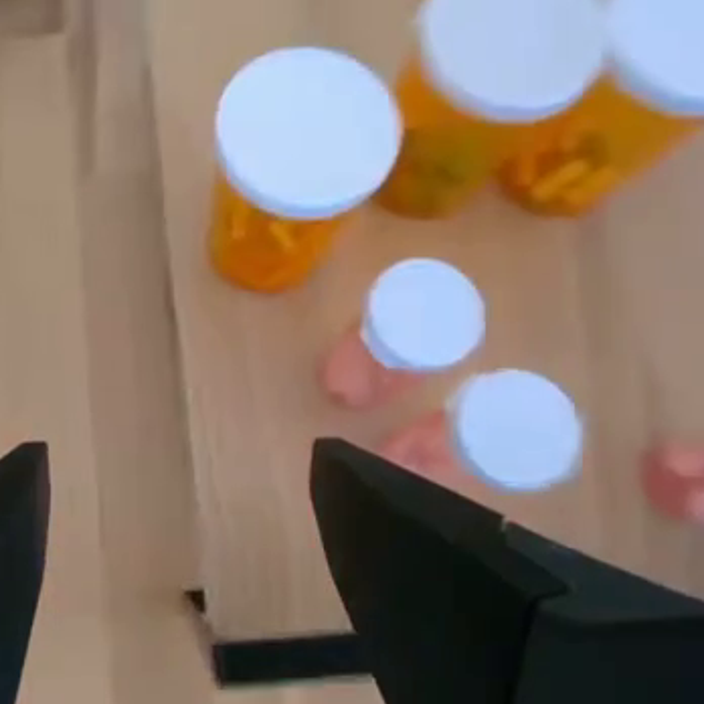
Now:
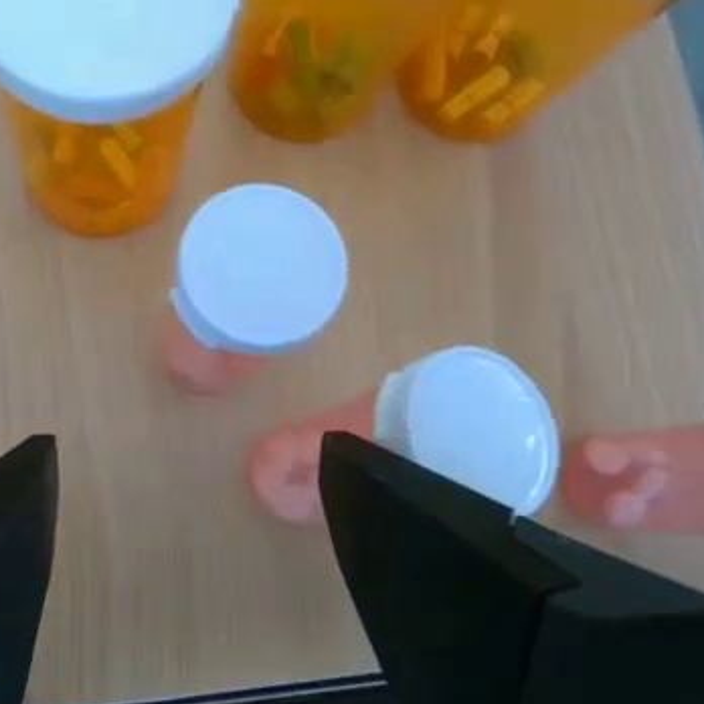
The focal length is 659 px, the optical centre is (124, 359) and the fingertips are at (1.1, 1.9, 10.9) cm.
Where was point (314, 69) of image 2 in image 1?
[431, 166]
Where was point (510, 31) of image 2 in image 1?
[585, 130]
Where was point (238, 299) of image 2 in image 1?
[413, 336]
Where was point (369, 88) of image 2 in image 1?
[475, 178]
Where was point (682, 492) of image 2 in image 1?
out of view
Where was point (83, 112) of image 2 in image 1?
[297, 211]
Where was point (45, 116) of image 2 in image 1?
[264, 212]
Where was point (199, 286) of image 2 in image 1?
[389, 327]
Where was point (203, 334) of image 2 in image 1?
[385, 360]
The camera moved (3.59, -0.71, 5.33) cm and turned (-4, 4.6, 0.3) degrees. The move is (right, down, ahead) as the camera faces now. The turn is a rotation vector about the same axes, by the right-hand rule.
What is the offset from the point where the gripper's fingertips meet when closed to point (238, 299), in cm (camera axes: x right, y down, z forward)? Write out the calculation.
Match in image 1: (413, 336)
Lens distortion: small
Without the rotation = (413, 336) rotated by (4, -4.6, -0.3) degrees = (353, 290)
Parallax in x = 353 − 238 = 115 px
Pixels from centre = 353 − 124 = 229 px
Depth = (focal length × move right − pixels from centre × move ahead) ÷ parallax = (659 × 3.59 − 229 × 5.33) ÷ 115 = (2365.81 − 1220.57) ÷ 115 = 1145.24 ÷ 115 = 10.0 cm
Right of the camera = (x − centre x) × depth ÷ focal length = (238 − 124) × 10.0 ÷ 659 = 1.7 cm
Down from the camera = (y − centre y) × depth ÷ focal length = (299 − 359) × 10.0 ÷ 659 = -0.9 cm
Offset = (right, down, depth) − fingertips = (1.7, -0.9, 10.0) − (1.1, 1.9, 10.9) = (0.6, -2.8, -0.9) cm
Would the fingertips close on that exact spot? no
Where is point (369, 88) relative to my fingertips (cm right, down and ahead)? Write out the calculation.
Match in image 1: (475, 178)
Lens distortion: too large to triangulate
Depth ≈ 15.9 cm
Right of the camera = (x − centre x) × depth ÷ focal length = (369 − 124) × 15.9 ÷ 659 = 5.9 cm
Down from the camera = (y − centre y) × depth ÷ focal length = (88 − 359) × 15.9 ÷ 659 = -6.5 cm
Offset = (right, down, depth) − fingertips = (5.9, -6.5, 15.9) − (1.1, 1.9, 10.9) = (4.8, -8.4, 5.0) cm
Would the fingertips close on that exact spot? no
